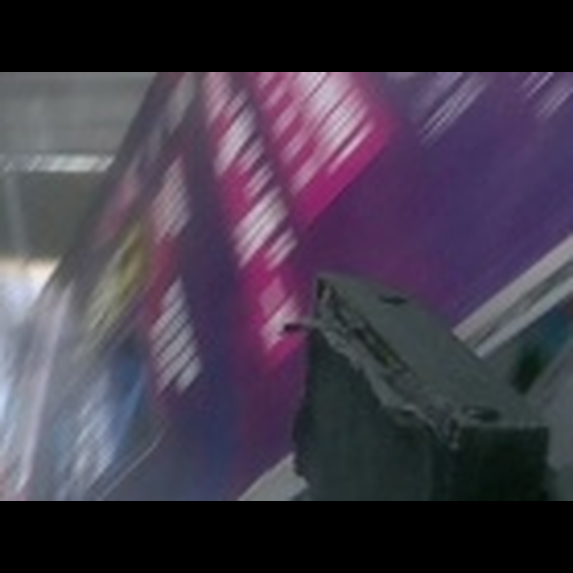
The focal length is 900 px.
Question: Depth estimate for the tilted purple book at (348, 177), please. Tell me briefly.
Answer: Looks like 165 mm.

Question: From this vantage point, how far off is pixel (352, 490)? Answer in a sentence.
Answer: It's roughly 88 mm from the lens.

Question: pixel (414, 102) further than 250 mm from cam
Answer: no

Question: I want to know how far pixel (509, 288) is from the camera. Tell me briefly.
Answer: Around 125 mm.

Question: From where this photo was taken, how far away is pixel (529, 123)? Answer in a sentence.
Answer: Its depth is about 130 mm.

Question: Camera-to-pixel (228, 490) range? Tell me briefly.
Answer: 166 mm.

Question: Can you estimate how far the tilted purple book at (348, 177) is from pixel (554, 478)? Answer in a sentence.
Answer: It comes to 96 mm.

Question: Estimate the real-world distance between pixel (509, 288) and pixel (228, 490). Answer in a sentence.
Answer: They're about 67 mm apart.

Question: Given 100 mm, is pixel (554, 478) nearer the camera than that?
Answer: yes

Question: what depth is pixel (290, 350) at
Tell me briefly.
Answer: About 162 mm from the camera.

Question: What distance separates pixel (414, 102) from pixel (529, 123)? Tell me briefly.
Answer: ~28 mm

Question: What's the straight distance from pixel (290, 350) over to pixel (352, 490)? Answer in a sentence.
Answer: My estimate is 75 mm.

